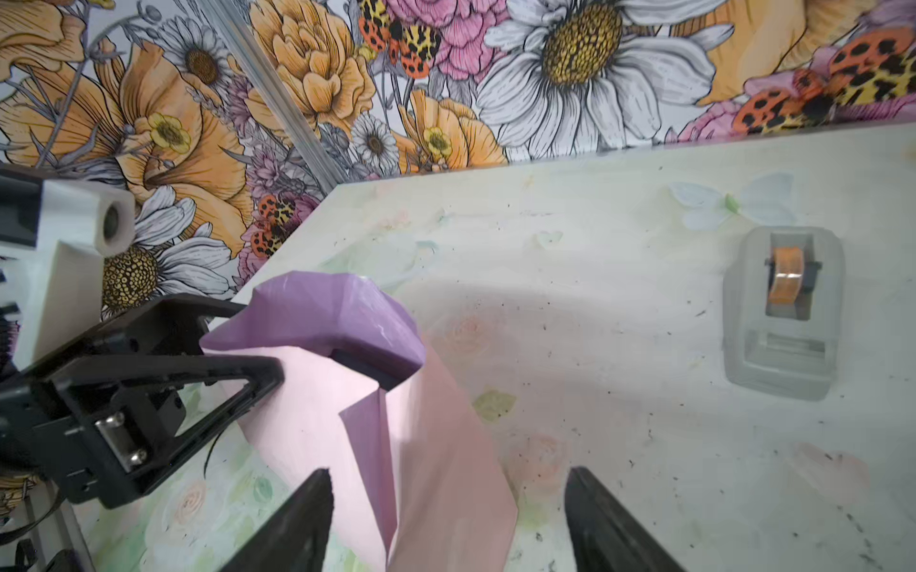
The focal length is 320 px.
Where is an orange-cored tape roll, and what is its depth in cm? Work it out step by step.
Position in the image: (787, 255)
Edges: (783, 304), (789, 247)
Size in pixels = sqrt((789 - 783)^2 + (304 - 247)^2) = 57 px
Actual size: about 3.9 cm
Depth = focal length * actual size / size in pixels = 320 * 3.9 / 57 = 21.9 cm
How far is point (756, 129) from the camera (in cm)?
41.4
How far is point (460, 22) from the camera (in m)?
0.47
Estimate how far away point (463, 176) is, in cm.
60.0
